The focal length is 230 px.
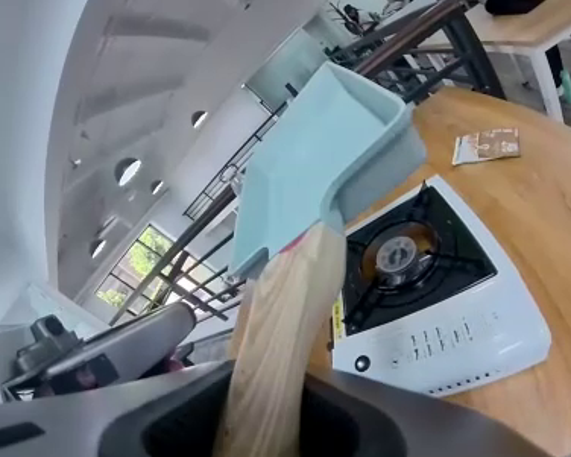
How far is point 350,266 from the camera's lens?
1.329 ft

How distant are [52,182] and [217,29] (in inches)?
184.45

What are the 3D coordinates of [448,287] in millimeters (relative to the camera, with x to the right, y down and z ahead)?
(202, 70, 250)

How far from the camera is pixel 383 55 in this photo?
29.99 inches

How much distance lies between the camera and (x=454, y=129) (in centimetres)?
53.9

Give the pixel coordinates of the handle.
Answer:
(271,380)

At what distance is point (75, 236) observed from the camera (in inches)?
148.99

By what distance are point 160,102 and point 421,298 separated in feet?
18.693

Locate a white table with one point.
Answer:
(544,8)

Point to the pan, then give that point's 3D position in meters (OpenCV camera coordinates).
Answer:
[322, 160], at (0.033, -0.060, 0.200)

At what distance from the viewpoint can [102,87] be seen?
8.708 ft

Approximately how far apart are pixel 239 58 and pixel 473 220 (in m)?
5.904

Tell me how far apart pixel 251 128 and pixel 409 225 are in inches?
240.22

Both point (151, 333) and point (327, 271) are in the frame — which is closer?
point (327, 271)

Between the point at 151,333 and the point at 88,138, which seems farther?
the point at 88,138

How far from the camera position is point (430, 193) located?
37.1cm

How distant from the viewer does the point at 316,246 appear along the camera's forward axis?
104 millimetres

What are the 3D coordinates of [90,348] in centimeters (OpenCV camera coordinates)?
(-12.0, 7.4, 10.2)

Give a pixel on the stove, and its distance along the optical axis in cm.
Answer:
[430,283], 27.3 cm

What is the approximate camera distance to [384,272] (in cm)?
33.9

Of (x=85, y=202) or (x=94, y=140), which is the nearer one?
(x=94, y=140)
